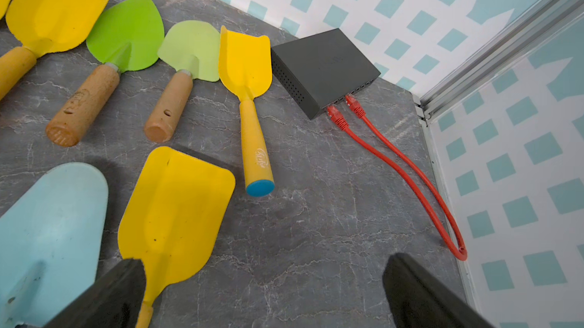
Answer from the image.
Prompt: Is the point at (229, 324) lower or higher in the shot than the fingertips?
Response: Lower.

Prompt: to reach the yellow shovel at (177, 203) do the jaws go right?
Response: Nope.

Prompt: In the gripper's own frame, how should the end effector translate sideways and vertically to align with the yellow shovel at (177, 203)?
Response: 7 cm to the left, then 5 cm down.

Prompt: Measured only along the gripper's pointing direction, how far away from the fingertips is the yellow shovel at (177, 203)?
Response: Approximately 10 cm.

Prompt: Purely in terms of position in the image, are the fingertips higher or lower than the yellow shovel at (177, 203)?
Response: Lower.

